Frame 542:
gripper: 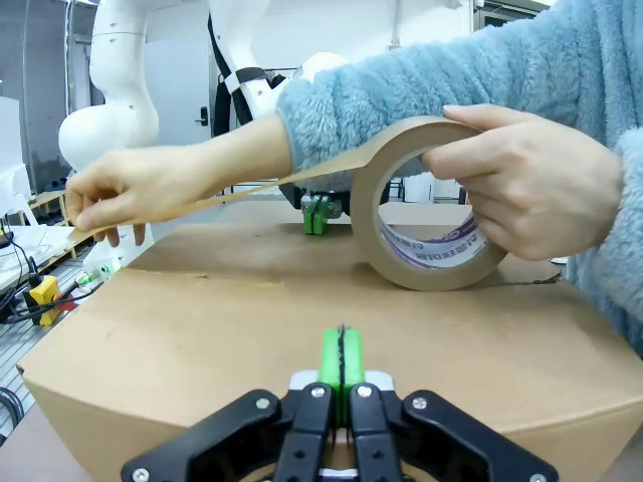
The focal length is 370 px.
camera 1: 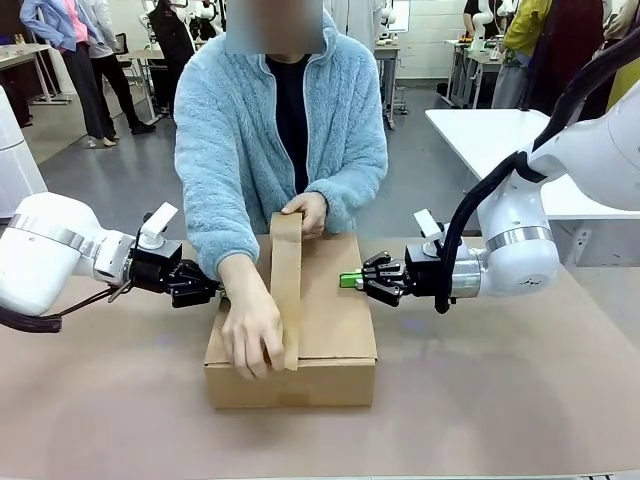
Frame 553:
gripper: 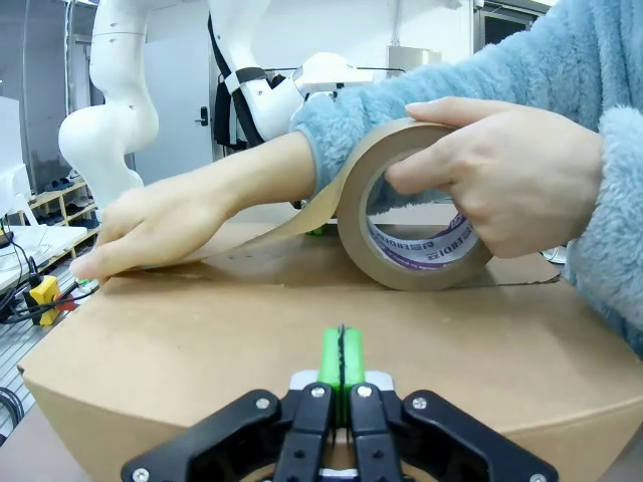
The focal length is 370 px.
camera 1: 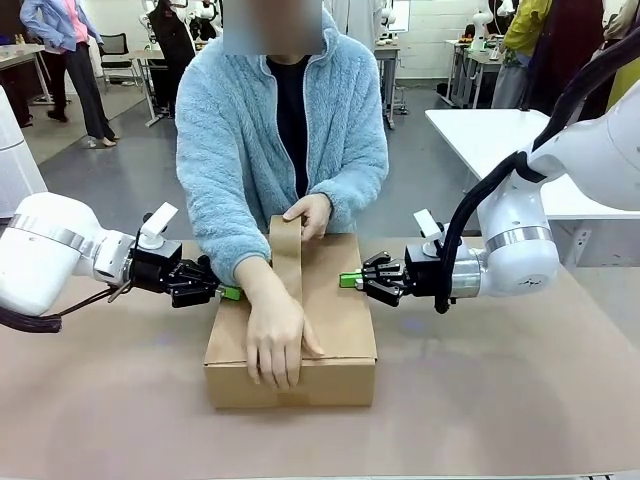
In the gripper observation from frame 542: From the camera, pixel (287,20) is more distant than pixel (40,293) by two hundred thirty-four centimetres.
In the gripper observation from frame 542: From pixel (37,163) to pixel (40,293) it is two hundred eighty centimetres.
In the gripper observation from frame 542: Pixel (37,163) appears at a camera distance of two hundred fifty-one centimetres.
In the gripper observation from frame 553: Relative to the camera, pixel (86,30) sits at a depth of two hundred seventy-eight centimetres.
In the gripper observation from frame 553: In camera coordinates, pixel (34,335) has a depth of fifty-nine centimetres.
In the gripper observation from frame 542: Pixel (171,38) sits three hundred three centimetres from the camera.
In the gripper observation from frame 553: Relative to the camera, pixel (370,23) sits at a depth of two hundred eighty-seven centimetres.
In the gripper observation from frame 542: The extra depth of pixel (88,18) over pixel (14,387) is two hundred thirty-one centimetres.
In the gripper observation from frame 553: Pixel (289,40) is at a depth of three hundred two centimetres.
